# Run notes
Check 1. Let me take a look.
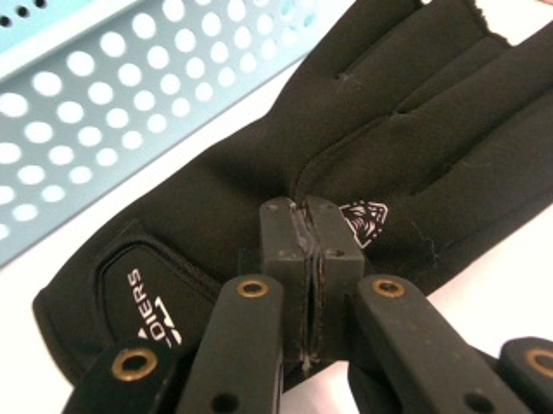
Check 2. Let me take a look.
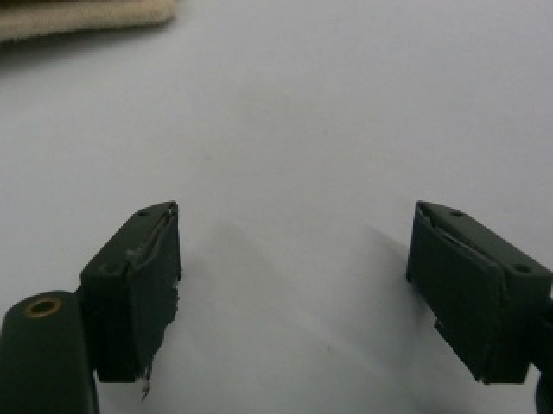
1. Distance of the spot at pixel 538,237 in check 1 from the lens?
The camera is 0.152 m from the spot at pixel 538,237 in check 1.
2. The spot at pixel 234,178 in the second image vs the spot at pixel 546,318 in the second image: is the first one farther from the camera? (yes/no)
yes
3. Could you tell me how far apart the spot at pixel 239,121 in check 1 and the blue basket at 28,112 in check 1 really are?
Looks like 0.100 m.
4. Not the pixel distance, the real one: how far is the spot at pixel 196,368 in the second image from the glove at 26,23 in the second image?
~0.141 m
